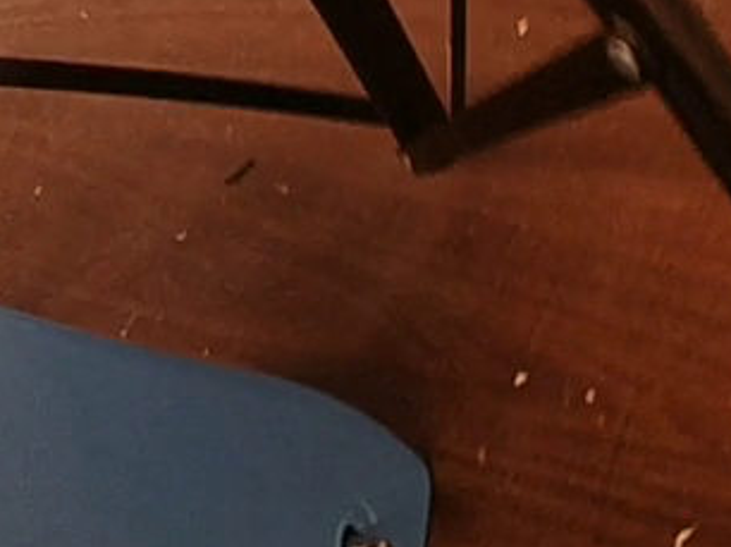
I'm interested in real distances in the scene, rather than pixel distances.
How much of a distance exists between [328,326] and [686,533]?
13.5 cm

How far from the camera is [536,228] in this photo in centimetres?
25.7

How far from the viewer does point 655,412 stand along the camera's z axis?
0.21 m

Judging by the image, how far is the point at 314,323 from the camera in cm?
27.5

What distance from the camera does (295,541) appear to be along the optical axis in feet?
0.58

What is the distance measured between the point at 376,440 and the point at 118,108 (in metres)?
0.27

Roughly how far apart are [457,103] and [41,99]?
0.28m

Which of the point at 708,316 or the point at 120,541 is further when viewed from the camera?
the point at 708,316

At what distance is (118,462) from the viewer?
15.5cm

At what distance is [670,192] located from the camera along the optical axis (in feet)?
0.80

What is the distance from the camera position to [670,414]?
206 millimetres

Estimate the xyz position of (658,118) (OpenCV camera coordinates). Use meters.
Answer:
(0.098, -0.054, 0.260)

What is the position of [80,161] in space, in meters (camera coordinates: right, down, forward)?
(-0.145, -0.059, 0.394)

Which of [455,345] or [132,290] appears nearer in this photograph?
[455,345]

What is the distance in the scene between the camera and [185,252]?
1.057 ft

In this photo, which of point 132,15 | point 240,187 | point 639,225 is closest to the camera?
point 639,225

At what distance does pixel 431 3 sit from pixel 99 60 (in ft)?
0.68

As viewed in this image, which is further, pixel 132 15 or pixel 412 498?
pixel 132 15

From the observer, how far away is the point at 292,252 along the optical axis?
29.6 centimetres

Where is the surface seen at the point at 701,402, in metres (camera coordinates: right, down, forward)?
(0.090, 0.034, 0.204)

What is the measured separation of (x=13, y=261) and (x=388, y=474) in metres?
0.26

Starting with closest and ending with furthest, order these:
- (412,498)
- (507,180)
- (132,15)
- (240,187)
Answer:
(412,498) < (507,180) < (240,187) < (132,15)
